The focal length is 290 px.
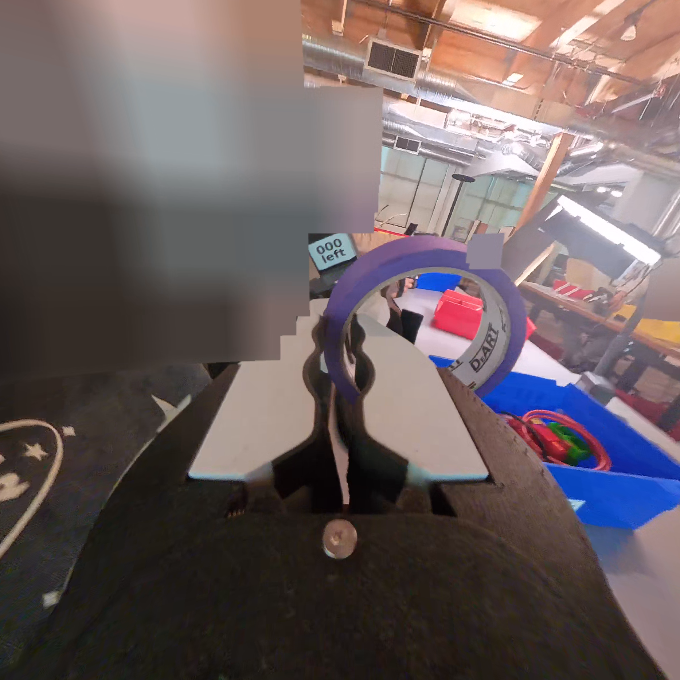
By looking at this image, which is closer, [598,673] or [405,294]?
[598,673]

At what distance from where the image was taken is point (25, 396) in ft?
0.613

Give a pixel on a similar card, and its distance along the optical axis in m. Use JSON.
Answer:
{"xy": [330, 251], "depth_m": 0.272}

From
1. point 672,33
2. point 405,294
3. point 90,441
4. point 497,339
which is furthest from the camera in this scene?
point 672,33

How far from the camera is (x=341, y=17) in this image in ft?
11.841

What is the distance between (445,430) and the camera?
0.244ft

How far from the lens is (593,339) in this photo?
8.074ft

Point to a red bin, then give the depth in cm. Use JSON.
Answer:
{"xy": [459, 314], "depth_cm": 96.5}

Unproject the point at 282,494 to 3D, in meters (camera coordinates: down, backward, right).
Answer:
(0.037, -0.072, -0.014)

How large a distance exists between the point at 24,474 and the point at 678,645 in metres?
0.557

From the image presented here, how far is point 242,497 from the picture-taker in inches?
2.44

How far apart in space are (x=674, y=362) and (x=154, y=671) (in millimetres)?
2606

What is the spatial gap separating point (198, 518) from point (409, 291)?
4.741ft

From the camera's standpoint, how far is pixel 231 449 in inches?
2.72

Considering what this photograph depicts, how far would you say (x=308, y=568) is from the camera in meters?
0.047

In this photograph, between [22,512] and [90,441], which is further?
[90,441]

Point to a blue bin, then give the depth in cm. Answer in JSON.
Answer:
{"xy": [614, 490], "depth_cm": 33.8}

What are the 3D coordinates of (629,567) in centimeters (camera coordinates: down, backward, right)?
(26.2, -34.2, 33.4)

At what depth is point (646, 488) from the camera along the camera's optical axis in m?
0.335

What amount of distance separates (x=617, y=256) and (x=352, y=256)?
0.830 metres
